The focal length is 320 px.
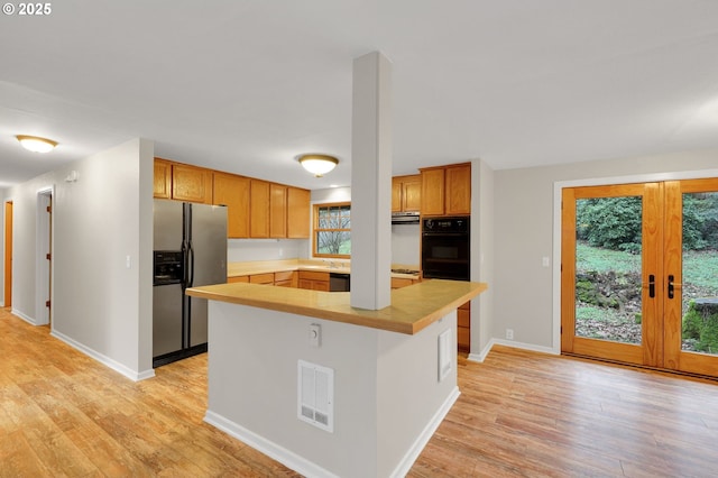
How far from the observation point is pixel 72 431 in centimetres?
230

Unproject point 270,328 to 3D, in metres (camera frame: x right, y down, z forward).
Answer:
(-0.56, 0.57, 2.06)

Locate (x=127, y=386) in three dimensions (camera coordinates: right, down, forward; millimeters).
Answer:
(-2131, 1357, 2979)

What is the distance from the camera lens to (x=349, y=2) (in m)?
1.30

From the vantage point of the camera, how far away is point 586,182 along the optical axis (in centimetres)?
383

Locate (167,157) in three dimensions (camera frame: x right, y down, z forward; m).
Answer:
(-2.23, -0.95, 3.77)

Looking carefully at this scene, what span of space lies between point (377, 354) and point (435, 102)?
5.63 feet

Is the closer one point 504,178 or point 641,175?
point 641,175

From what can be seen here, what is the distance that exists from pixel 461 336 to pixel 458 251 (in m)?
1.04

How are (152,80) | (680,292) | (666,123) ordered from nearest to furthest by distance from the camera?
(152,80) < (666,123) < (680,292)

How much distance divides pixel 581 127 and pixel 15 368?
234 inches

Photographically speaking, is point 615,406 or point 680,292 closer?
point 615,406

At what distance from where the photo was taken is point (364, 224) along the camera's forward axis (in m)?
1.66

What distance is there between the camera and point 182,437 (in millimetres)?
2238

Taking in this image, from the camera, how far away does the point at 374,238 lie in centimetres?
163

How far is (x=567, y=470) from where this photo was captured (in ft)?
6.50

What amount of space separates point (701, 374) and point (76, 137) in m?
6.60

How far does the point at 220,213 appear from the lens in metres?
4.05

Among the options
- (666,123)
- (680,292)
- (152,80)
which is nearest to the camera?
(152,80)

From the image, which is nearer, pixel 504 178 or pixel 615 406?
pixel 615 406

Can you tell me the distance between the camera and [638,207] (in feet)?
11.8

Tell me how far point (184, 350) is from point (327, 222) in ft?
10.6

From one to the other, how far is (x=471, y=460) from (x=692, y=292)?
3175 millimetres
